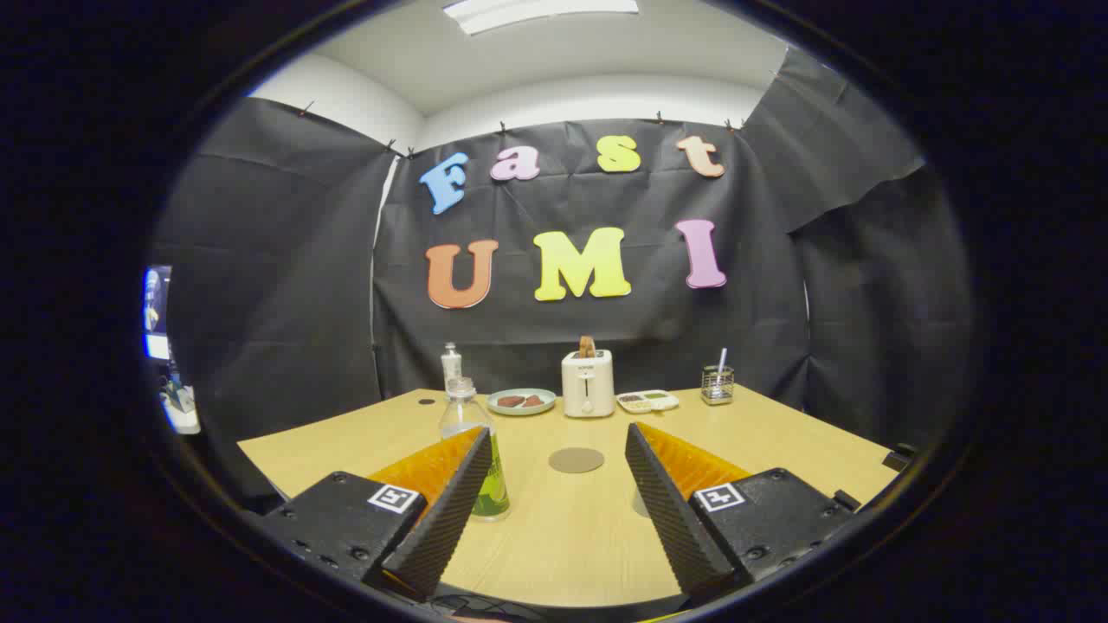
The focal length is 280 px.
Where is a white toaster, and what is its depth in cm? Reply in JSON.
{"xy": [588, 382], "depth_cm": 63.8}
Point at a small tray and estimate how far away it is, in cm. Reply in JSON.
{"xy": [647, 401], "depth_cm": 68.2}
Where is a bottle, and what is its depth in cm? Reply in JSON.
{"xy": [494, 494], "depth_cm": 23.3}
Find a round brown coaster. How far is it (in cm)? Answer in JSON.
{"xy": [576, 459], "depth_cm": 41.2}
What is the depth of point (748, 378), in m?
0.85
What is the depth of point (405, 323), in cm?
98.4
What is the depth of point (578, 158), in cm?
103.1
